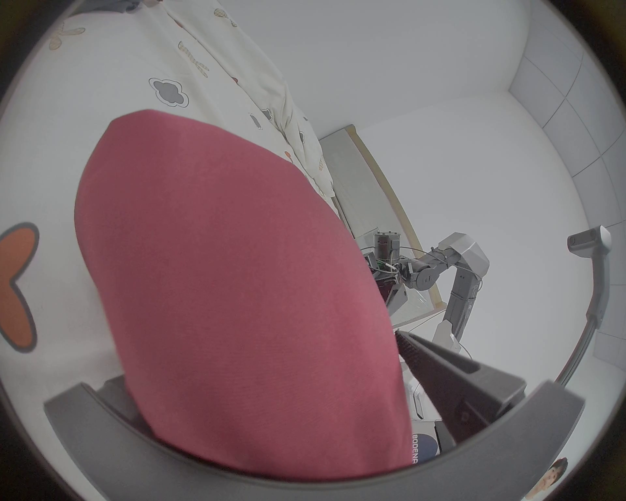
Question: Distance of the spot at (462, 226) from the lens? Reply in plain English.
Answer: Its depth is about 92.6cm.

Question: Is the spot at (451, 239) farther from the camera than the spot at (395, 104)?
Answer: No

Question: If I'm looking through this camera, how far away is the spot at (405, 163)? Reply in plain English.
Answer: It's about 110.3cm away.

Question: What is the direct line distance between the spot at (451, 239) and the spot at (462, 226)? Reply in plain English.
Answer: About 91.8cm.

